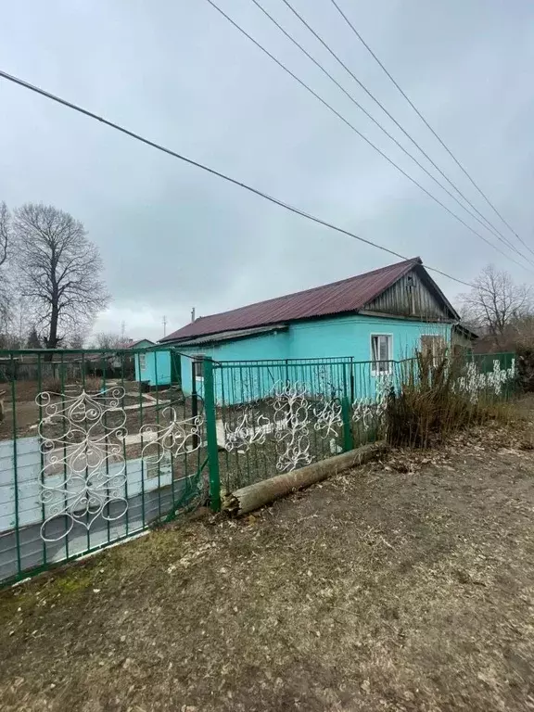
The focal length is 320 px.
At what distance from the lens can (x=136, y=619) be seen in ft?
6.32

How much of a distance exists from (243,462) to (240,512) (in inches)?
55.6

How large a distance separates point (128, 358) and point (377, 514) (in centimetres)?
309

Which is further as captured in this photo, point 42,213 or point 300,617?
point 42,213

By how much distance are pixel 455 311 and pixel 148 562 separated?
1589 cm

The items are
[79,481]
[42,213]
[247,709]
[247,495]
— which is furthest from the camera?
[42,213]

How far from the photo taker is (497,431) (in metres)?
6.04

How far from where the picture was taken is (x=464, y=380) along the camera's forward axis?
20.1 feet

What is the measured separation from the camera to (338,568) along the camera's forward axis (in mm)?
2396

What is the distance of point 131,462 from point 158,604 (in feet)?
4.30

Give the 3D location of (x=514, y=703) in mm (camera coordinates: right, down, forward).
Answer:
(1096, 1534, 1428)

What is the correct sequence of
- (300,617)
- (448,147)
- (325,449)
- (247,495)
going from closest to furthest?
(300,617)
(247,495)
(325,449)
(448,147)

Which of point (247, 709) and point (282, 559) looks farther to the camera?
point (282, 559)

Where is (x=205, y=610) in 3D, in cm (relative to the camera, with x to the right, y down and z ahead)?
(-38, 158, 201)

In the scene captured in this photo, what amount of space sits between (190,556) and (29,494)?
1278mm

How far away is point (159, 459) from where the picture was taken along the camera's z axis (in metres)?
2.87

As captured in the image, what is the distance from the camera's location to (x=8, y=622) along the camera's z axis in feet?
6.25

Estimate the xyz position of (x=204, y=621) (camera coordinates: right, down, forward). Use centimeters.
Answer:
(-37, 158, 192)

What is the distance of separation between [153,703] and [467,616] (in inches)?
70.0

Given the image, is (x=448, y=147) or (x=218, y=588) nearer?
(x=218, y=588)

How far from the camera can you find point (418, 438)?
5.18 m

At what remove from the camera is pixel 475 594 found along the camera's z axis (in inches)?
83.2

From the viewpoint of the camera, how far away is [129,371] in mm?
3531
